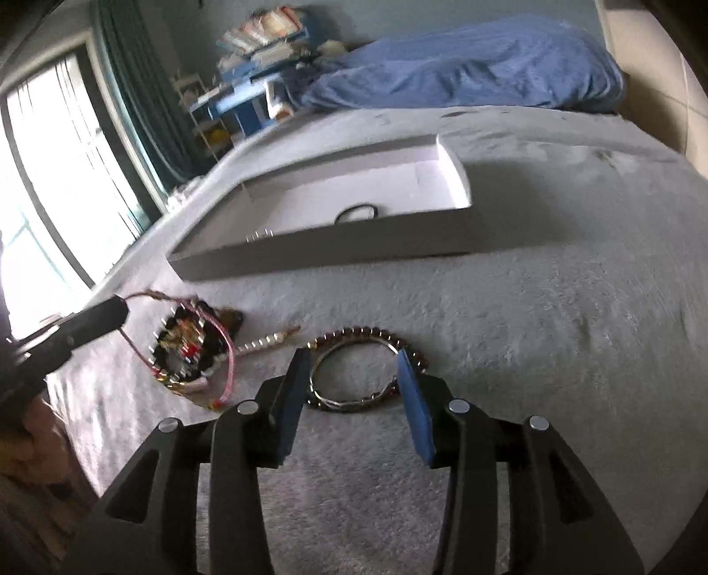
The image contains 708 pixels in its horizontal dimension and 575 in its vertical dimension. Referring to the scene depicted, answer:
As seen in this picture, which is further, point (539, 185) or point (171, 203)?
point (171, 203)

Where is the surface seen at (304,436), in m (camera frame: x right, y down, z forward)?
(-0.022, 0.071, 0.117)

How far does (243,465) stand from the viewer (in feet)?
0.178

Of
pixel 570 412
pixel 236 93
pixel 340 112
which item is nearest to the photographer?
pixel 570 412

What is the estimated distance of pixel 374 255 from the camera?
7.67 inches

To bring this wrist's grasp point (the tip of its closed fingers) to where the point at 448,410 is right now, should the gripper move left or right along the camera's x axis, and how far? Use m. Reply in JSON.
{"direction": "right", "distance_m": 0.030}

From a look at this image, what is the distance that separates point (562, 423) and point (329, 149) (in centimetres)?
54.5

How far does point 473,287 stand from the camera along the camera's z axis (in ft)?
0.515

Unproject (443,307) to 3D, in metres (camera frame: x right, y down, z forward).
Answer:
(0.055, 0.010, 0.154)

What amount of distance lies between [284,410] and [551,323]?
0.141 m

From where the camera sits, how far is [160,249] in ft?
1.235

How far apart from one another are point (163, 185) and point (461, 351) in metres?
2.158

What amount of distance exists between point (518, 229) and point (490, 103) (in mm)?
765

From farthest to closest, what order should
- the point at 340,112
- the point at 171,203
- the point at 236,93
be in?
the point at 171,203
the point at 236,93
the point at 340,112

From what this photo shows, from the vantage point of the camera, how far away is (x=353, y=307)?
174 mm

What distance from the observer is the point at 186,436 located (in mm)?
65

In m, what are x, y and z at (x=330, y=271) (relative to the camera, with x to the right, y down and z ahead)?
(-0.015, -0.014, 0.206)

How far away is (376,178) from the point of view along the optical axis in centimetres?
30.4

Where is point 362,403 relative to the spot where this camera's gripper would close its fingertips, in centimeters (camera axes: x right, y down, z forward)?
(0.5, 1.7, -0.8)

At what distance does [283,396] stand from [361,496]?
5.8cm

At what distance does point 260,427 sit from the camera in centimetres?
7.1

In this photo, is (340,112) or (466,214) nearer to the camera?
(466,214)

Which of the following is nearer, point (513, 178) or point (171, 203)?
point (513, 178)

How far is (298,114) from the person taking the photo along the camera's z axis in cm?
88.2

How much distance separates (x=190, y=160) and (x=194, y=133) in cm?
23.6

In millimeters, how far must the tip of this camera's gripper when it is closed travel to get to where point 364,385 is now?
14

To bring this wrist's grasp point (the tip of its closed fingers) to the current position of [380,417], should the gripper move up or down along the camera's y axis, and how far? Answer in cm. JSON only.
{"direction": "down", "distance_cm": 2.3}
